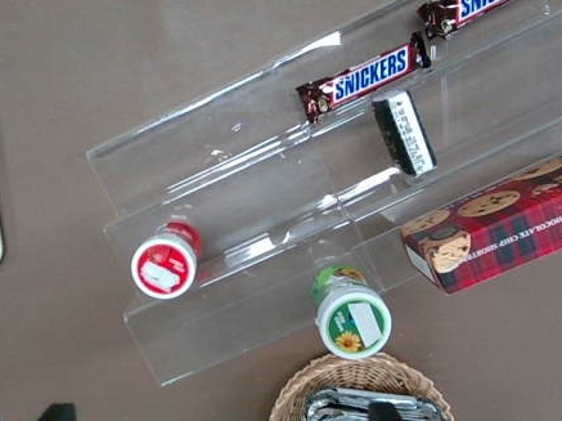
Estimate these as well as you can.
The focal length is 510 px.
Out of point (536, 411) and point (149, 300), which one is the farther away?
Point (536, 411), I'd say.
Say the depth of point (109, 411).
The camera is 61.7 centimetres from point (109, 411).
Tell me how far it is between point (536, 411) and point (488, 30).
Somewhere around 45.3 centimetres.
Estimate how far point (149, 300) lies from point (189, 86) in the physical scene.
That's roughly 23.1 centimetres.
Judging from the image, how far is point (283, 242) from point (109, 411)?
I get 32.6 centimetres.
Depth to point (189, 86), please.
55.1 centimetres, roughly.
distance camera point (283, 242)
Depth: 50.2 centimetres.
